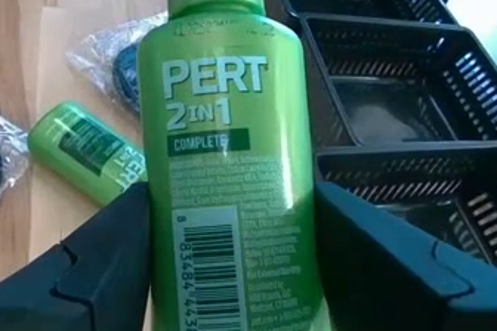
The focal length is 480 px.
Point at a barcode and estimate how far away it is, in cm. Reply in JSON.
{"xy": [219, 280], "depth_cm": 8.9}
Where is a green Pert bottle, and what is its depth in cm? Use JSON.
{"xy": [219, 147], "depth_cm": 9.3}
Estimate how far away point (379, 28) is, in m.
0.359
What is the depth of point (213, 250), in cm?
9.0
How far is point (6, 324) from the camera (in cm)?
3.8
